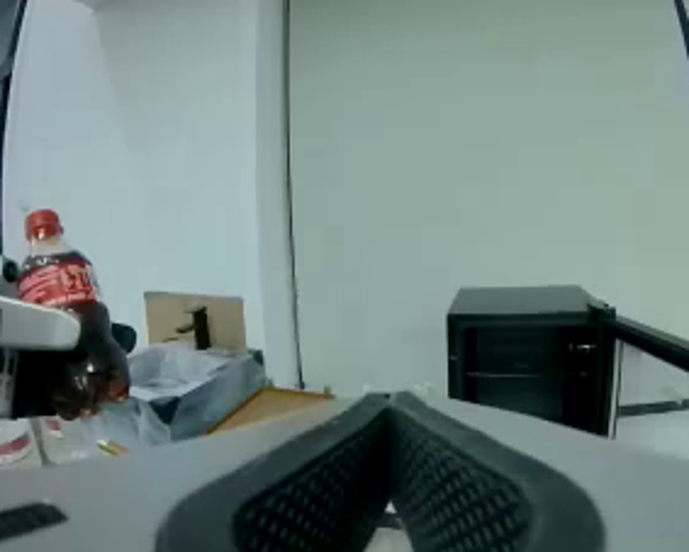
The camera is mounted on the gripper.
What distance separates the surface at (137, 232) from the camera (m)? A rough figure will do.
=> 1.73 m
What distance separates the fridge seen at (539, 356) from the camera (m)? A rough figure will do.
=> 0.89 m
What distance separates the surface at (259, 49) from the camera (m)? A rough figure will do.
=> 1.41 m
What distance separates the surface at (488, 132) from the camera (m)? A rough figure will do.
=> 1.31 m
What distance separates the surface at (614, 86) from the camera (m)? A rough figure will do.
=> 1.10 m
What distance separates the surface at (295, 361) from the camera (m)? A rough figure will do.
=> 1.73 m
